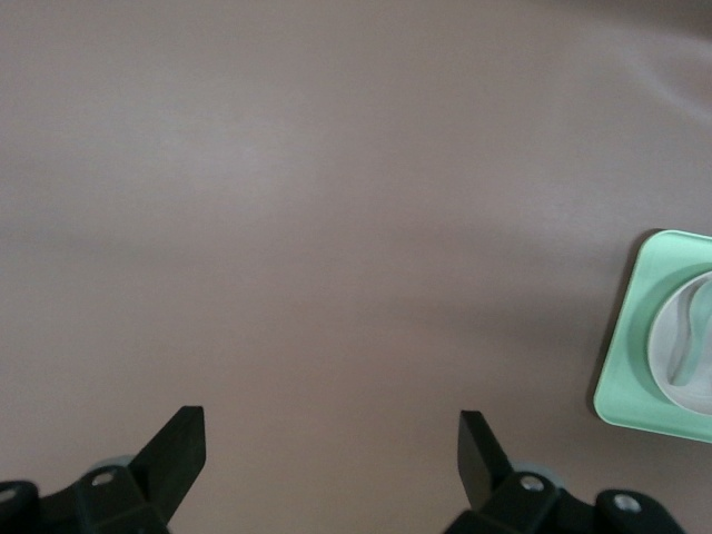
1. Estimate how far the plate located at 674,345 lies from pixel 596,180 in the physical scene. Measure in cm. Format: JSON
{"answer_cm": 23.5}
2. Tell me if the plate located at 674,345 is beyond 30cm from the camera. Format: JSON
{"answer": true}
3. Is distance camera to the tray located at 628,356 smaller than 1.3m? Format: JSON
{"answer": true}
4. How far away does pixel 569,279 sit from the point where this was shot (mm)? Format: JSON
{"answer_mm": 551}
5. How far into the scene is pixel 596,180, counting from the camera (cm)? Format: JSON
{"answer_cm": 53.0}
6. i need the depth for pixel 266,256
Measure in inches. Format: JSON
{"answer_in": 21.8}
